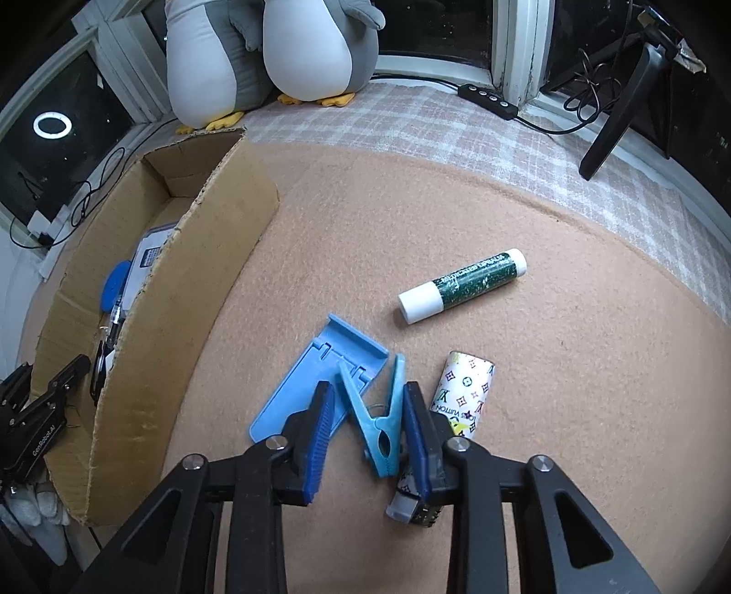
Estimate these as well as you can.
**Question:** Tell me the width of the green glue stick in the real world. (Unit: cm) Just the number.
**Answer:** 1.5

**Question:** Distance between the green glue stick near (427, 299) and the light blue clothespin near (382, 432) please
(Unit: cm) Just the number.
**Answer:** 6.3

